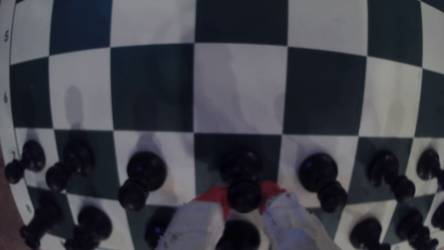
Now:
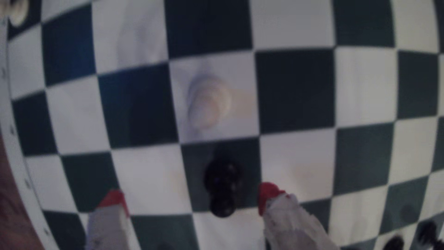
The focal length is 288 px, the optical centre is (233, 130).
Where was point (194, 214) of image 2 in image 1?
[196, 49]
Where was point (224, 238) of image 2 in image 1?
[229, 91]
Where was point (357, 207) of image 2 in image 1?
[392, 83]
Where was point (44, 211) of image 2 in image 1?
[12, 69]
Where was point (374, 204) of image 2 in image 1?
[408, 88]
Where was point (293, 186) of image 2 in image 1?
[322, 29]
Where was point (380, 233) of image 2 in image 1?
[414, 137]
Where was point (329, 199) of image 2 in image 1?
[362, 60]
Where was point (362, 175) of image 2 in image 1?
[395, 43]
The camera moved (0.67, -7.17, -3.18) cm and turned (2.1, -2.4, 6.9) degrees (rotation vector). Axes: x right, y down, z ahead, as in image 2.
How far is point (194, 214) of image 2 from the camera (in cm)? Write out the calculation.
Match in image 1: (196, 49)
Lens distortion: too large to triangulate
Depth by eye ~ 14.4 cm
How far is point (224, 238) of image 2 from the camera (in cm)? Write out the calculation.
Match in image 1: (229, 91)
Lens distortion: too large to triangulate
Depth by eye ~ 14.9 cm
